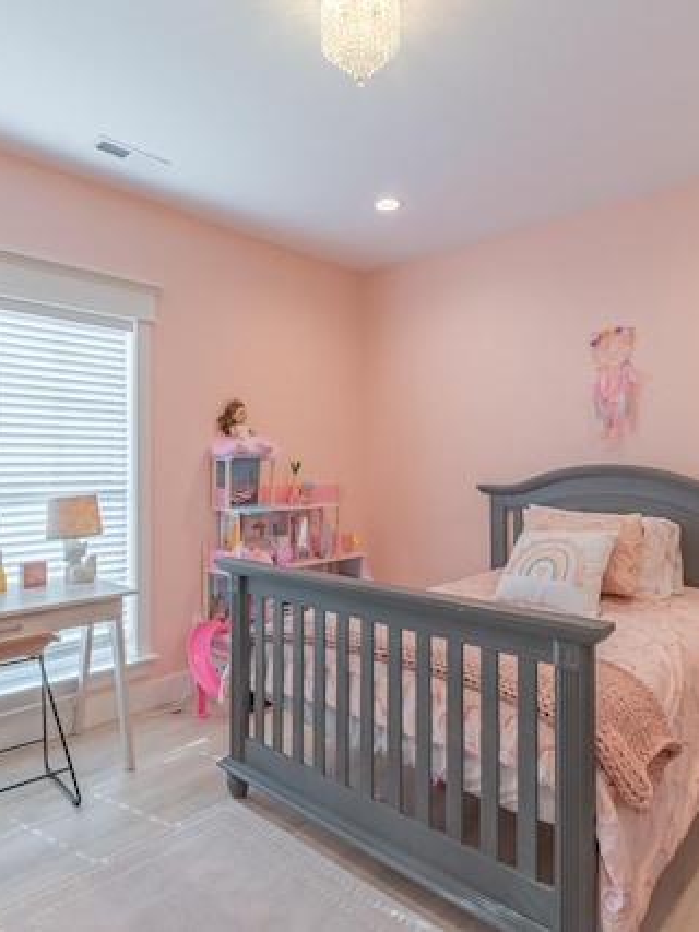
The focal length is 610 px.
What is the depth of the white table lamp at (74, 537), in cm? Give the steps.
Edge pixels: (74, 494), (74, 582)
Real size ≈ 38.0 cm
Size in pixels = 582 - 494 = 88 px
Depth = focal length × real size / size in pixels = 610 × 38.0 / 88 = 263.4 cm
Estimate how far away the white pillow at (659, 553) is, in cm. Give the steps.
Edge pixels: (663, 517), (661, 599)
Real size ≈ 37.8 cm
Size in pixels = √((663 - 661)² + (599 - 517)²) = 82 px
Depth = focal length × real size / size in pixels = 610 × 37.8 / 82 = 281.2 cm
